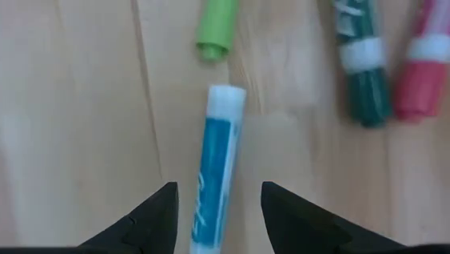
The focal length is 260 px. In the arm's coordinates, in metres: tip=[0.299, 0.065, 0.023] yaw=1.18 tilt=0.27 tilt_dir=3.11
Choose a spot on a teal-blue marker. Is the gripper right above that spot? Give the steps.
Teal-blue marker: pixel (213, 176)
Going straight down, the gripper lands at: (220, 180)
Gap right in the image ~ -0.003 m
Gap up in the image ~ 0.002 m
Image right, in the arm's axes = (cos(yaw), sin(yaw)) = (cos(1.18), sin(1.18)) = (0.381, 0.925)
Image up, in the arm's axes = (-sin(yaw), cos(yaw)) = (-0.925, 0.381)
Move = gap right * image right + gap up * image up = -0.003 * (0.381, 0.925) + 0.002 * (-0.925, 0.381) = (-0.003, -0.002) m
Target = tip + move = (0.299, 0.065) + (-0.003, -0.002) = (0.296, 0.063) m
Distance to move = sqrt((-0.003)**2 + (-0.002)**2) = 0.004 m
Lined up (within 0.02 m)? 0.004 < 0.02, so yes
